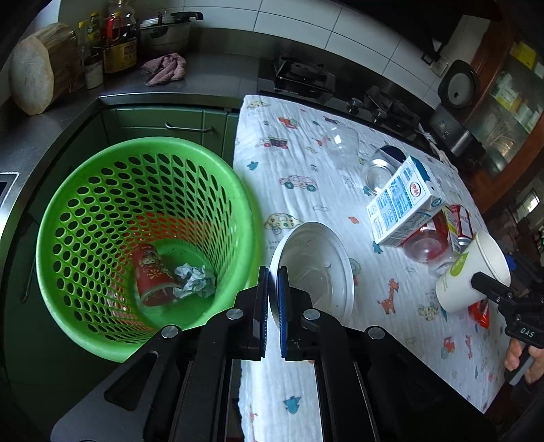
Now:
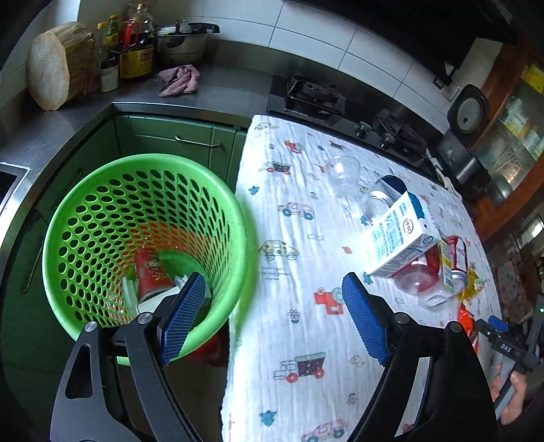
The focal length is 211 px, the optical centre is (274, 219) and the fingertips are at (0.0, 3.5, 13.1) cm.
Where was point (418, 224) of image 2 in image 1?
[426, 186]
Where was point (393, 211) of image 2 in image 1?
[398, 177]
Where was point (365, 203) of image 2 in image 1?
[366, 173]
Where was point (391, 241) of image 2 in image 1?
[399, 207]
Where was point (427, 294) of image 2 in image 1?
[437, 262]
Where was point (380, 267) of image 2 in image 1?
[390, 235]
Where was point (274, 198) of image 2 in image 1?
[274, 171]
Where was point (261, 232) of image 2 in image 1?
[265, 206]
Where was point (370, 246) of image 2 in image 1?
[377, 214]
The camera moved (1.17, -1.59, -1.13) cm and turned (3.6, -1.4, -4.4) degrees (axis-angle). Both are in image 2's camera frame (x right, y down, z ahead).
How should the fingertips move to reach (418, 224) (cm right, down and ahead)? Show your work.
Match in image 1: (426, 186)
Lens distortion: too large to triangulate
Depth by eye ≈ 18.4 cm
Right of the camera ≈ 15.3 cm
Down from the camera ≈ 0.5 cm
From the fingertips = (right, down, depth) − fingertips = (15.3, 0.5, 18.4) − (0.0, 3.5, 13.1) = (15.3, -3.0, 5.3) cm
Between the fingers? no
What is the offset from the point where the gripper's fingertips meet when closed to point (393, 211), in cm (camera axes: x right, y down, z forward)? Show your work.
Match in image 1: (398, 177)
Lens distortion: too large to triangulate
Depth by eye ≈ 23.4 cm
Right of the camera ≈ 15.0 cm
Down from the camera ≈ -1.0 cm
From the fingertips = (right, down, depth) − fingertips = (15.0, -1.0, 23.4) − (0.0, 3.5, 13.1) = (15.0, -4.5, 10.3) cm
Between the fingers? no
